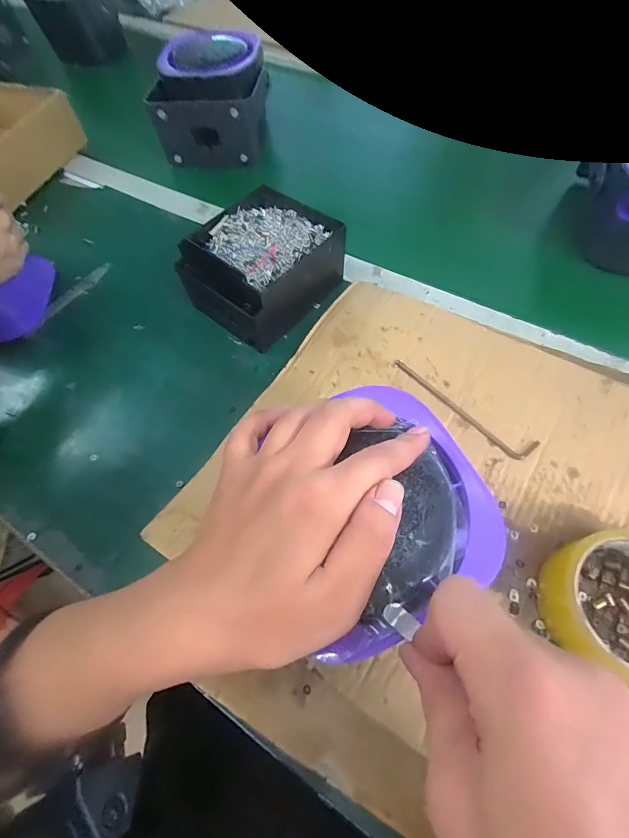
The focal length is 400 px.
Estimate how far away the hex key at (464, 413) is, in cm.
35.9
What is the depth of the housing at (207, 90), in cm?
57.7
